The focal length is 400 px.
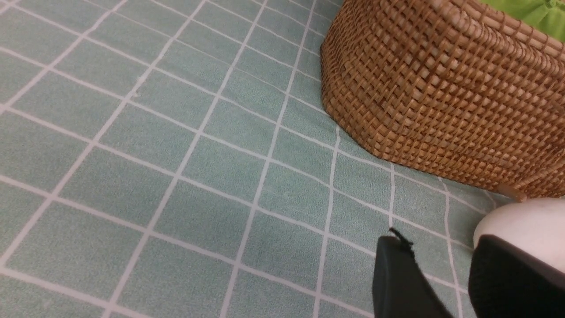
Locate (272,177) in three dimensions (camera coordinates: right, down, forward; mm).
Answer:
(-8, 9, 260)

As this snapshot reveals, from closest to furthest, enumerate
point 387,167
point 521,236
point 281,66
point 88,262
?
point 88,262
point 521,236
point 387,167
point 281,66

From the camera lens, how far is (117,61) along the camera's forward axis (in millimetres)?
272

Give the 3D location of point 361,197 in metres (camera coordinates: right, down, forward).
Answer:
(0.054, 0.023, 0.281)

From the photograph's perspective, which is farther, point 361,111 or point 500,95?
point 361,111

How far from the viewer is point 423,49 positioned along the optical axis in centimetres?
26.0

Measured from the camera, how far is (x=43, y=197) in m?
0.193

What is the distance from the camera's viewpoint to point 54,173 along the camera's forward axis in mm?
203

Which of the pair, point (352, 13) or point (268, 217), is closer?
point (268, 217)

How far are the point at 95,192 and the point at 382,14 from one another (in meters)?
0.216

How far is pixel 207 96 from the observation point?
0.936ft

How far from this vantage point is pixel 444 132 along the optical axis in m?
0.294

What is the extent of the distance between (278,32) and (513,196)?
25.6 centimetres

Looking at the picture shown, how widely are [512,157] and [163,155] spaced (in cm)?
26.1

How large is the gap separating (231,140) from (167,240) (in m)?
0.087

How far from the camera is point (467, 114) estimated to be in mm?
283

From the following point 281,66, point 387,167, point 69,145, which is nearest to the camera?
point 69,145

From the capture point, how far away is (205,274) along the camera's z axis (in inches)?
7.88

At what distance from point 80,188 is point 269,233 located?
0.338 ft

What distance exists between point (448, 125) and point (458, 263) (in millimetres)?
97

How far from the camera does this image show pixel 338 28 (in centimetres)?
34.9

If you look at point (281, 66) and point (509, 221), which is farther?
point (281, 66)

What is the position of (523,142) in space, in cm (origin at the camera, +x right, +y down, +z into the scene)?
(18.0, -1.6, 30.2)
